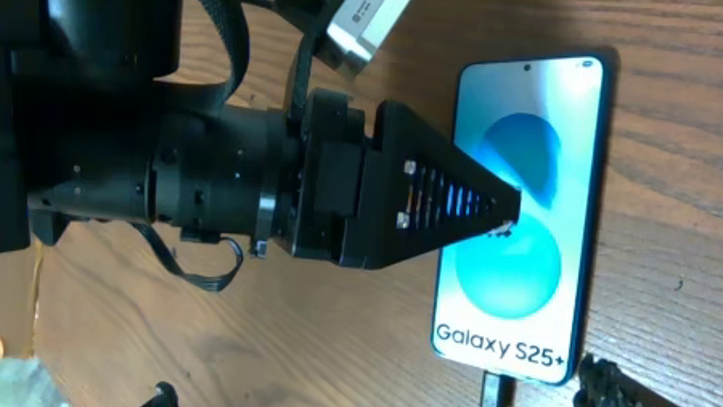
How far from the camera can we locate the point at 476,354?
27.1 cm

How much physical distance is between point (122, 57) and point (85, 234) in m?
0.594

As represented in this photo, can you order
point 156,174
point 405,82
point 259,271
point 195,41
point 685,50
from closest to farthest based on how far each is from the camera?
point 156,174, point 685,50, point 405,82, point 259,271, point 195,41

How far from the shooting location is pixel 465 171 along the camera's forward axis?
21.9 cm

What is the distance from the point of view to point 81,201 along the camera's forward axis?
0.200m

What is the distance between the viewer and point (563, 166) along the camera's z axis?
0.803ft

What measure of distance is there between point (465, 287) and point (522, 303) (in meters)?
0.033

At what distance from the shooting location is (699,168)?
0.707 feet

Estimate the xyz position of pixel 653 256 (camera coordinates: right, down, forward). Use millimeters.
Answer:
(127, 23, 224)

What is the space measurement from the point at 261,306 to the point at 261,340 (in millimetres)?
27

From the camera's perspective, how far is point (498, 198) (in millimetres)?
228

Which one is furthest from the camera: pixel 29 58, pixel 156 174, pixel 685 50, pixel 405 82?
pixel 405 82

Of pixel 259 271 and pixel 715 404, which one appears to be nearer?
pixel 715 404

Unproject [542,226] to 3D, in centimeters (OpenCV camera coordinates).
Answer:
(8.7, 1.1, 24.9)

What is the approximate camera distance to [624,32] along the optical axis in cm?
24.1

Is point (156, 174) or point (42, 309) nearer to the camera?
point (156, 174)

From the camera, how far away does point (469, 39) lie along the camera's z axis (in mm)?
298

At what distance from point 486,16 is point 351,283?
18.4 cm

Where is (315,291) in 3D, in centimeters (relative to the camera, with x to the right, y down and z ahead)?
(-3.3, 6.4, 37.5)

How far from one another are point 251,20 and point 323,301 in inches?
9.82

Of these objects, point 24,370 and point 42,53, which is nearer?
point 42,53

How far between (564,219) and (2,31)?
0.753 feet

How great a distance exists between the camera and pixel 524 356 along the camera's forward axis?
0.252 m
